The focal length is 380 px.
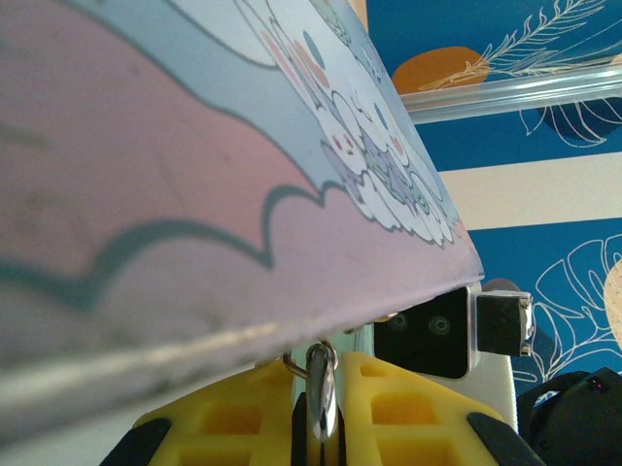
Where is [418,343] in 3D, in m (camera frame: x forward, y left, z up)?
(0.163, -0.046, -0.047)

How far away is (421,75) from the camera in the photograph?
63.0 centimetres

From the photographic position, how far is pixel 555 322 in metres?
0.585

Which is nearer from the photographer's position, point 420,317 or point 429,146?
point 420,317

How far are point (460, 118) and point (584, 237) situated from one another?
0.284 meters

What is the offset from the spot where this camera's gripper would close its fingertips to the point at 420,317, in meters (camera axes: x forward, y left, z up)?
(0.070, -0.045, -0.002)

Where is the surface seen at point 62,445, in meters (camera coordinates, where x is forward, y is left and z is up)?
(0.134, 0.088, -0.076)

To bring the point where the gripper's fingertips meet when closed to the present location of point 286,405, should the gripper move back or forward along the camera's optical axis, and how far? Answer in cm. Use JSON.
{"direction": "back", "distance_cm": 2.5}

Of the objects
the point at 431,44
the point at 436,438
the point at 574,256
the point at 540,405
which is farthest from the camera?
the point at 574,256

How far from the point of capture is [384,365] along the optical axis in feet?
0.274

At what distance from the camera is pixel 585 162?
0.632m

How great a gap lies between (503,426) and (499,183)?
2.189 feet

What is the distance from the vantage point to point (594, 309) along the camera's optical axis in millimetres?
579

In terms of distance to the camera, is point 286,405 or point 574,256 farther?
point 574,256

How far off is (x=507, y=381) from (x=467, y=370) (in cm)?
4.1

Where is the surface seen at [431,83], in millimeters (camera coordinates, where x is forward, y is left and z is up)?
(650, -206, 256)

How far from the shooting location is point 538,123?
2.165 ft

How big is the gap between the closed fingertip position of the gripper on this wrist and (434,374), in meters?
0.087

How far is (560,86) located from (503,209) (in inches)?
8.86

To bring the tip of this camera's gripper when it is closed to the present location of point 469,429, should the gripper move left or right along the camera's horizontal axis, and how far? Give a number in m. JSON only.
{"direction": "right", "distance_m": 0.023}

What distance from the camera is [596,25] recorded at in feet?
1.739

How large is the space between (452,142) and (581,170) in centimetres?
21.3

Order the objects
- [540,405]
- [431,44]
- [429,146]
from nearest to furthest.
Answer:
[540,405] → [431,44] → [429,146]

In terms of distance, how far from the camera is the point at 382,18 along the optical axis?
0.511 m

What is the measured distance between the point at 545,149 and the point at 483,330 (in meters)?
0.616

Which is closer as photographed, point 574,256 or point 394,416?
point 394,416

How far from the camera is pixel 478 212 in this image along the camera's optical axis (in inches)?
25.44
